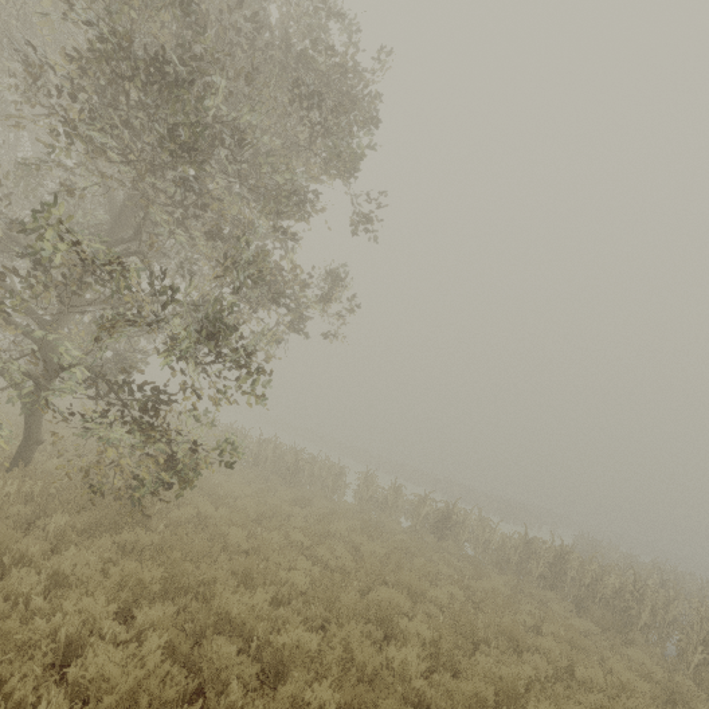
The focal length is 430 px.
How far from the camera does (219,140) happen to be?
22.3 ft

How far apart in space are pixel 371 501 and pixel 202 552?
38.8ft

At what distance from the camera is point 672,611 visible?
11.9 metres

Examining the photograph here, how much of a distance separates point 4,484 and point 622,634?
14345 mm

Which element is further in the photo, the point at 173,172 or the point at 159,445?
the point at 159,445

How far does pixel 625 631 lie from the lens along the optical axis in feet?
35.0

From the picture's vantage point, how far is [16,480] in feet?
23.7

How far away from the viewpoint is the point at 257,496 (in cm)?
1225

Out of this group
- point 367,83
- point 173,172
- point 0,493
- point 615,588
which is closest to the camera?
point 173,172

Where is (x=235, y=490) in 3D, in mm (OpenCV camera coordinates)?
(-3511, 4098, 12541)

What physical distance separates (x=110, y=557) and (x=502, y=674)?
6297 mm

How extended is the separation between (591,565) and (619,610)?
1456 millimetres

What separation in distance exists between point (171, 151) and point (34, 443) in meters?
6.54

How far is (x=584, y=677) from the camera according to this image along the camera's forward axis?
7.59 meters

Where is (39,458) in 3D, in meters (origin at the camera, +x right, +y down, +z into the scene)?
(-6.75, 2.28, 9.23)

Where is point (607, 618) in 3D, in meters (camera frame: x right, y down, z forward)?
(6.80, 7.13, 10.92)

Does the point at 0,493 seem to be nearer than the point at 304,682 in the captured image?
No

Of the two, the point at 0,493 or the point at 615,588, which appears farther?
the point at 615,588

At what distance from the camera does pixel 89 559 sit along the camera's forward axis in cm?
593

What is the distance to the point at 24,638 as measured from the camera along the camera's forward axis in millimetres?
4069

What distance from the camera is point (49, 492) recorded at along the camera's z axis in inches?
297

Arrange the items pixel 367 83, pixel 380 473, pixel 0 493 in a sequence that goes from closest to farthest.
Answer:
pixel 0 493, pixel 367 83, pixel 380 473
